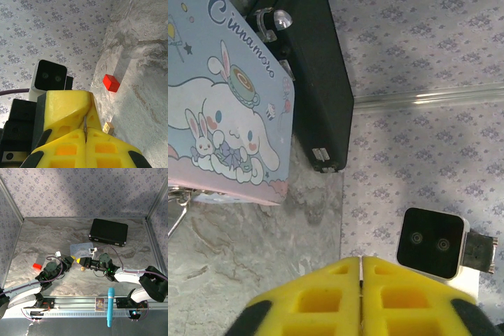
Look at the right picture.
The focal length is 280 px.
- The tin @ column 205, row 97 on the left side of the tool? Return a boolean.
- true
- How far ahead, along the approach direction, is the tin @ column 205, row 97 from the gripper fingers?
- Around 3.7 in to go.
